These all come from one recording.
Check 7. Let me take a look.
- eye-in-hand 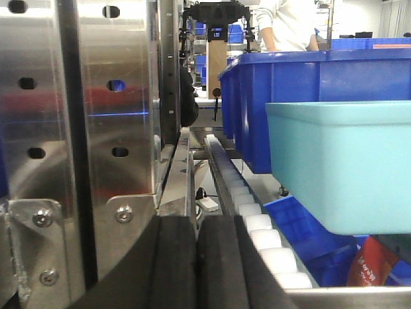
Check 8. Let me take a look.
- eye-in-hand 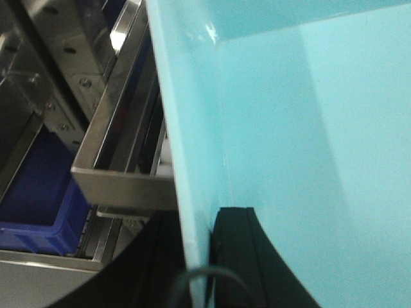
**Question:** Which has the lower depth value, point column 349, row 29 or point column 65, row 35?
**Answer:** point column 349, row 29

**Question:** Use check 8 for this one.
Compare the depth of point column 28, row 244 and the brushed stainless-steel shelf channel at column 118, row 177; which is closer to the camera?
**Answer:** brushed stainless-steel shelf channel at column 118, row 177

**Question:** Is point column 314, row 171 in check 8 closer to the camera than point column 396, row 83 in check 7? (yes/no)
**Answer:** yes

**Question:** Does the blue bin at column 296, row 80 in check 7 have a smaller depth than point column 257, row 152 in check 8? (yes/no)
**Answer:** no

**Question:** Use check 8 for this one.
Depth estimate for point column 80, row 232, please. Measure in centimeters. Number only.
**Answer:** 77.1

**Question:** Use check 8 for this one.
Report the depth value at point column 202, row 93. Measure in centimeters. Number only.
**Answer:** 17.3

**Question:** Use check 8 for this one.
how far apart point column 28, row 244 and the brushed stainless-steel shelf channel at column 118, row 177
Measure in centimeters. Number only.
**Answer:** 54.5

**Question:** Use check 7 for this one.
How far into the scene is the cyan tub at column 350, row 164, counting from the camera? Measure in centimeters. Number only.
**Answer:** 29.8

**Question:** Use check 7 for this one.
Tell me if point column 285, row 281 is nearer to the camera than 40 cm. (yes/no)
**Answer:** yes

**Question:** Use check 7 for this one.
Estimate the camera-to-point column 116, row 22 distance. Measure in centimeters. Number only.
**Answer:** 23.2

